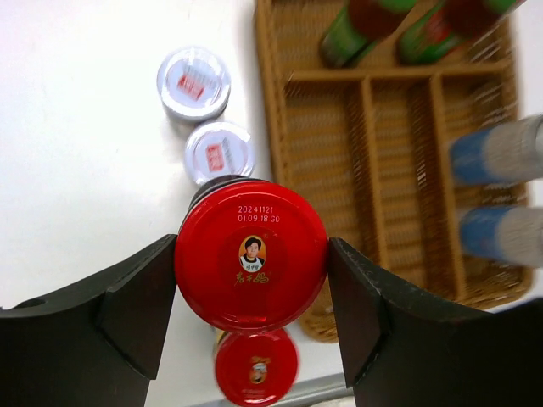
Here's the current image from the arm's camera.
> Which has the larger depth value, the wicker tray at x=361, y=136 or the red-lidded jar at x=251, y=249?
The wicker tray
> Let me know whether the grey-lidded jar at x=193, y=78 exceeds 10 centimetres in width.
Nope
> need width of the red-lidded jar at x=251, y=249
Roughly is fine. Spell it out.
Six centimetres
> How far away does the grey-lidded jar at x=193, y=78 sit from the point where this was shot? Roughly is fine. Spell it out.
Twenty-eight centimetres
